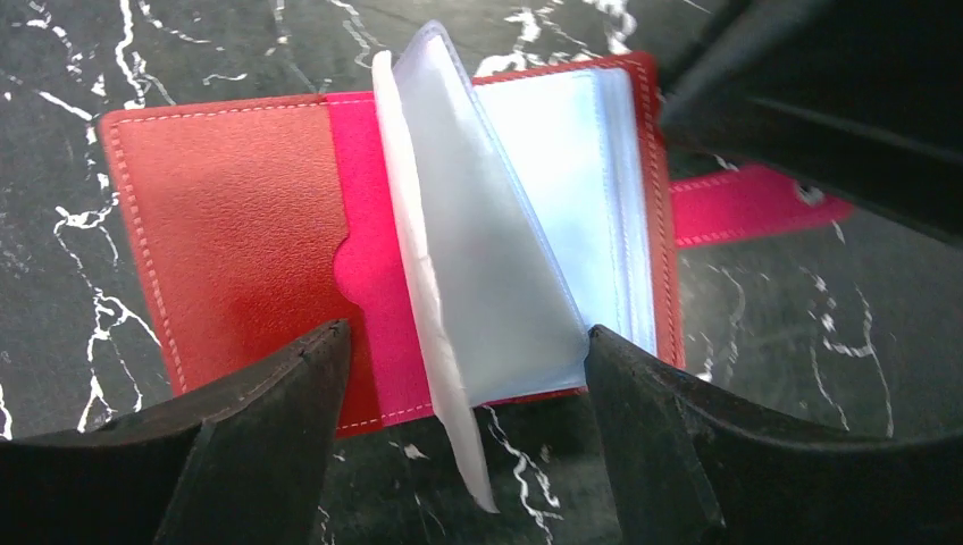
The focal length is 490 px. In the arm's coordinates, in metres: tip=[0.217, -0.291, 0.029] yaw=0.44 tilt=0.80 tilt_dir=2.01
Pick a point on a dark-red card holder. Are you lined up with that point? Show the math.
Dark-red card holder: pixel (237, 227)
Where the gripper would land, going straight down: (464, 335)
Offset right in the picture ≈ -0.068 m
Offset up in the picture ≈ 0.032 m
Picture right, in the arm's axes = (cos(yaw), sin(yaw)) = (cos(0.44), sin(0.44)) = (0.905, 0.426)
Picture up, in the arm's axes = (-sin(yaw), cos(yaw)) = (-0.426, 0.905)
Move = offset right × picture right + offset up × picture up = -0.068 × (0.905, 0.426) + 0.032 × (-0.426, 0.905) = (-0.075, 0.000) m
Goal = tip + move = (0.217, -0.291) + (-0.075, 0.000) = (0.142, -0.291) m
Distance to move = √((-0.075)² + 0.000²) = 0.075 m
Lined up (within 0.02 m)? 0.075 ≥ 0.02, so no
